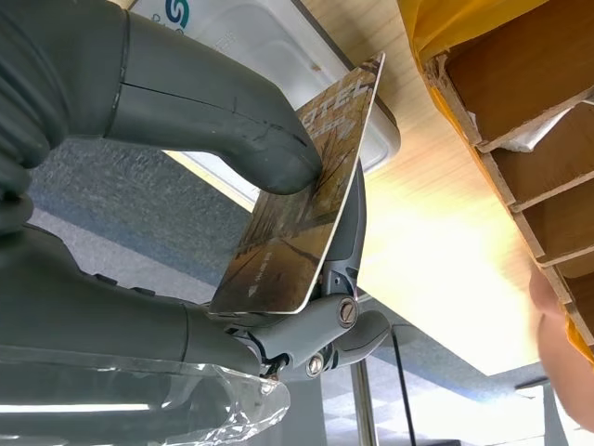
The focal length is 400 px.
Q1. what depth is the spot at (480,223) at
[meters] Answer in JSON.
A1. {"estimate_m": 0.293}

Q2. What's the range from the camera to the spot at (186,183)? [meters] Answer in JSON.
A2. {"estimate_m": 1.310}

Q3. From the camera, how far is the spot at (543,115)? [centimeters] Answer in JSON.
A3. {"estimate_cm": 12.2}

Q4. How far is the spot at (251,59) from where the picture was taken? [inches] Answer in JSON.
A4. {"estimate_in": 6.4}

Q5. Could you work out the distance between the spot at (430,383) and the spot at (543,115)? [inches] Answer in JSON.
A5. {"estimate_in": 129.5}

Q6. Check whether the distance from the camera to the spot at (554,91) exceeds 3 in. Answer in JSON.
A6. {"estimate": true}

